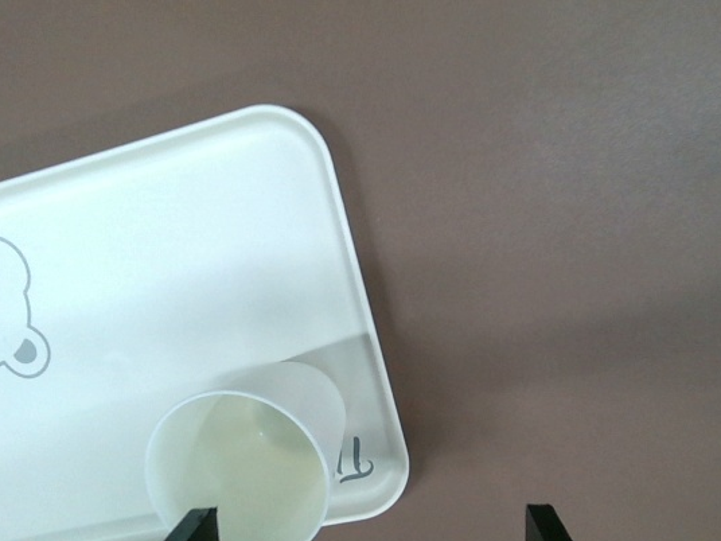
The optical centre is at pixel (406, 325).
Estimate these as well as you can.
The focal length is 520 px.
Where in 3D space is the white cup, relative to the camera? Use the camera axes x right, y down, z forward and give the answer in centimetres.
(-8.7, 7.0, 29.1)
